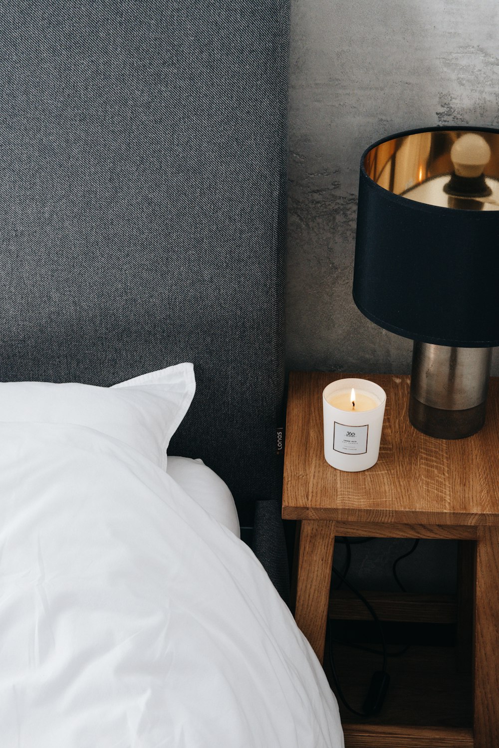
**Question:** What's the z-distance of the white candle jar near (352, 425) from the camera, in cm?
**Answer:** Approximately 116.8cm.

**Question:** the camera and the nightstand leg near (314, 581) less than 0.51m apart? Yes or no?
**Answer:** no

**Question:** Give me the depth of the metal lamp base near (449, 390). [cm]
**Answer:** 122.0cm from the camera.

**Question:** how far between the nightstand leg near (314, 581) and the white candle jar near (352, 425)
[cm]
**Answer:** I get 20.0cm.

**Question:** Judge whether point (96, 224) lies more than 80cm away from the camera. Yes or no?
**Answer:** yes

